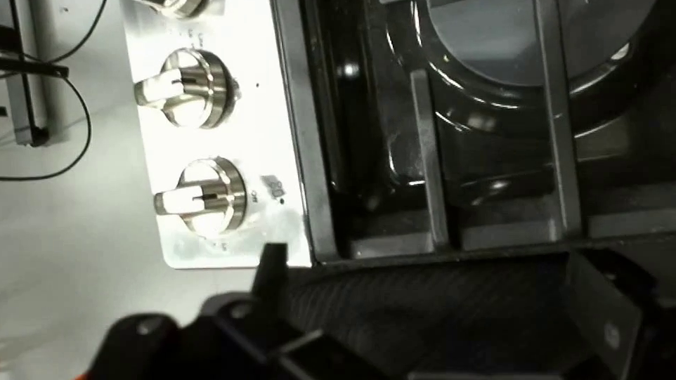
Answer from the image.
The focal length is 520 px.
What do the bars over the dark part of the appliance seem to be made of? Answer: They seem to be made of dark metal, possibly cast iron.
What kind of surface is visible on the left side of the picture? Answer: A plain, pale grey surface
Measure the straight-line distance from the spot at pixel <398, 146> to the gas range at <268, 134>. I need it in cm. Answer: 8.1 cm
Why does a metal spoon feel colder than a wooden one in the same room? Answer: Metal conducts heat away from your hand faster than wood does.
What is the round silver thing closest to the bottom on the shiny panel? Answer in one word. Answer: Knob
